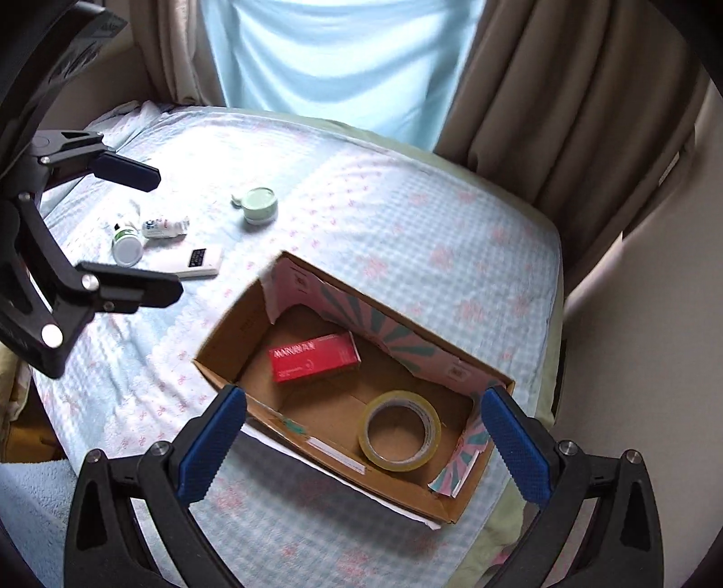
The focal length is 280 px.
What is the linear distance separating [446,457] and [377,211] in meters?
0.431

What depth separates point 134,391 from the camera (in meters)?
0.304

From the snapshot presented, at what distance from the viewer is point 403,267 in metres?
0.443

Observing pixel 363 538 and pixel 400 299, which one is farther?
pixel 400 299

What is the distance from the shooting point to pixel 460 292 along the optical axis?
43.1cm

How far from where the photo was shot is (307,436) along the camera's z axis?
0.266 meters

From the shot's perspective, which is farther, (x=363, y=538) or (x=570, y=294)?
(x=570, y=294)

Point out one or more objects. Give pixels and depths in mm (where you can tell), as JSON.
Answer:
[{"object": "small tube", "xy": [164, 227], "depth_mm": 418}, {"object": "pale blue sheer", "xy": [343, 59]}, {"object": "round green-lidded jar", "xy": [258, 205], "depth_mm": 447}, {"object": "white-capped bottle", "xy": [126, 244]}, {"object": "open cardboard box", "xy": [212, 367]}, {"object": "red carton", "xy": [313, 358], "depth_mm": 322}]

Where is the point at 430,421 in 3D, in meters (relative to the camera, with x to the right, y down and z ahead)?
(0.078, 0.129, 0.294)

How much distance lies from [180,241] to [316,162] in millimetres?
347

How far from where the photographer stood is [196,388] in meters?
0.327

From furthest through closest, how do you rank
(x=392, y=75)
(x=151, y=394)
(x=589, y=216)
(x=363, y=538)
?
(x=392, y=75) > (x=589, y=216) > (x=151, y=394) > (x=363, y=538)

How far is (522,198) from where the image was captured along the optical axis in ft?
2.079

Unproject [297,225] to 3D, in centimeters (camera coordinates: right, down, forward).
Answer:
(-11.6, -15.1, 47.4)

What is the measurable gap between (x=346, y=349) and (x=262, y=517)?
0.796ft

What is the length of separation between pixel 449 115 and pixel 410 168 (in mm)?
215

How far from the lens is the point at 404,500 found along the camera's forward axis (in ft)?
0.688

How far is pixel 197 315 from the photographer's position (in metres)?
0.380
